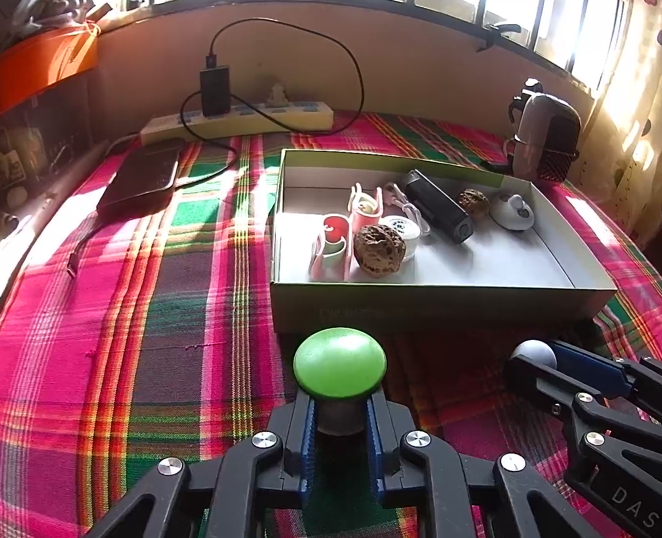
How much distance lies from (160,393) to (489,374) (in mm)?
167

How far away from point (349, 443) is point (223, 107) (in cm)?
40.2

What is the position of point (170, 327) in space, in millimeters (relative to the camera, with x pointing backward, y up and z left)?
(-148, -29, 86)

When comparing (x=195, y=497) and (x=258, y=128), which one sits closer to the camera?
(x=195, y=497)

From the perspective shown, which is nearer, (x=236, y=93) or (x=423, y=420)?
(x=423, y=420)

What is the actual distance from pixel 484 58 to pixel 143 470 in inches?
27.23

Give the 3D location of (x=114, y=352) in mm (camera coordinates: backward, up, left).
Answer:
(-132, -41, 116)

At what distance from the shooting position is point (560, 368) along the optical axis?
0.419 ft

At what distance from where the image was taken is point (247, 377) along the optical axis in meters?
0.133

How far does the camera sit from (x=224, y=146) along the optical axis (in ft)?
1.083

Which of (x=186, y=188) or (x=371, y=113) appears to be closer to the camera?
(x=186, y=188)

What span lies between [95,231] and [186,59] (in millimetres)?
344

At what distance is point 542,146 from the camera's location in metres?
0.299

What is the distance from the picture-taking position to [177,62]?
0.366 m

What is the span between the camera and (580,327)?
6.74 inches

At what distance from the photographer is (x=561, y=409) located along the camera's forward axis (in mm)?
88

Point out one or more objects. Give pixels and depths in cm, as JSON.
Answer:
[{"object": "green-capped knob", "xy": [340, 362], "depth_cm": 10.6}, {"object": "box", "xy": [439, 301], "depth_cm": 14.1}]

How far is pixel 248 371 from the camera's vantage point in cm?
13.5
